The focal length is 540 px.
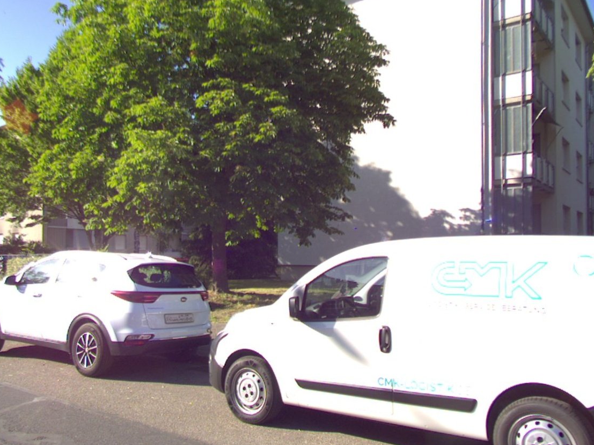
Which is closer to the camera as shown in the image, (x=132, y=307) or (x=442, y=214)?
(x=132, y=307)

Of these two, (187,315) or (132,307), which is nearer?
(132,307)

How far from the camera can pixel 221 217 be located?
12.0 m

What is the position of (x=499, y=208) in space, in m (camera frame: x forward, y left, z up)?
(18.66, -6.81, 0.43)

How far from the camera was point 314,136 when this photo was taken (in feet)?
39.8

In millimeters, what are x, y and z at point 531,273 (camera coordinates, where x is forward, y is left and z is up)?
(3711, -1568, -333)

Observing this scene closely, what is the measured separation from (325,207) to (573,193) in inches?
568

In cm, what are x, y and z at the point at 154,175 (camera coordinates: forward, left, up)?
(1148, 310, 100)

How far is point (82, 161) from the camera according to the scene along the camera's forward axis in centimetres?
1257

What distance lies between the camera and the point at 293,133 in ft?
40.3

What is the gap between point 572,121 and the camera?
2434cm

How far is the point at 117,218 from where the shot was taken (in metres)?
13.2

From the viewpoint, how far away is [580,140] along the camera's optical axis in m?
25.9

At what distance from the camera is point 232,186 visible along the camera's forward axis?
12429 mm

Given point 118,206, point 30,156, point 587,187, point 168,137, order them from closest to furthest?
point 168,137 < point 118,206 < point 30,156 < point 587,187

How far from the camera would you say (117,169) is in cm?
1329

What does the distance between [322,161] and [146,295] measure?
6.52m

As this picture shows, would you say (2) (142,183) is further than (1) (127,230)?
No

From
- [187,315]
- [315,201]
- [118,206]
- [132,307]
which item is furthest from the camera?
[315,201]

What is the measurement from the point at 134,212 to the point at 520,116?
13107 millimetres

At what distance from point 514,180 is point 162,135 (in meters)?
12.5

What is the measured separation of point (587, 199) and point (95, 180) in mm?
23420

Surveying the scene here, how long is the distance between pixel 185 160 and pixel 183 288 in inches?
228
